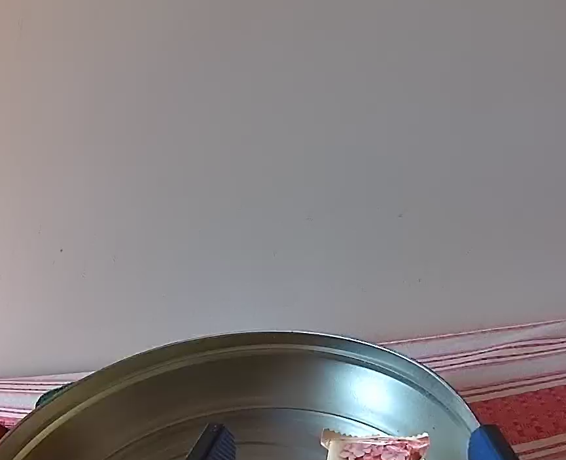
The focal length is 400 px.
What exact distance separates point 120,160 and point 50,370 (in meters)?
0.271

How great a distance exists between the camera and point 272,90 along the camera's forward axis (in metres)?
0.333

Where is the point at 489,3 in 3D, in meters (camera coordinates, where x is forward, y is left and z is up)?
(0.289, -0.168, 0.217)

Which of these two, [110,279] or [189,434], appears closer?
[189,434]

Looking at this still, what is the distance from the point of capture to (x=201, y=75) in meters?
0.337

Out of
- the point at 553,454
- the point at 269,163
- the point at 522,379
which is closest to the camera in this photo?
the point at 553,454

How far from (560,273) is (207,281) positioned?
34.2cm

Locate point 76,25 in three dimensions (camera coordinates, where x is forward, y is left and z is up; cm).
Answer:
(33.9, 21.5, 22.0)

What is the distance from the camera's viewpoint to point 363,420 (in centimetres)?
22.7

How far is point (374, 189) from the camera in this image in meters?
0.338

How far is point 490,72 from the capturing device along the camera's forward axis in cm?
30.4

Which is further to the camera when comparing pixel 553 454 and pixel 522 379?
pixel 522 379

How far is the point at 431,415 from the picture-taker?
18.5 cm

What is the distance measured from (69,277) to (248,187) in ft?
0.722

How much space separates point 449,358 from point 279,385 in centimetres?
15.0

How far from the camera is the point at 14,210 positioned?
389 millimetres

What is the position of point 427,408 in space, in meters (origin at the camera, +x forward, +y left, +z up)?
(0.189, -0.076, -0.093)

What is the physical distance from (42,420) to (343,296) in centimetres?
26.8

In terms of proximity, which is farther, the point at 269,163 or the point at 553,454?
the point at 269,163

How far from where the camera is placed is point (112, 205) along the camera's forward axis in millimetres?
371

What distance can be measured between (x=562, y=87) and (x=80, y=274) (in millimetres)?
505

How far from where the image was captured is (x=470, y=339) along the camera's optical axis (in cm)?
33.0

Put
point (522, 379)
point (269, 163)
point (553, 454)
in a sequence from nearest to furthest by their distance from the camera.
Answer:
point (553, 454)
point (522, 379)
point (269, 163)
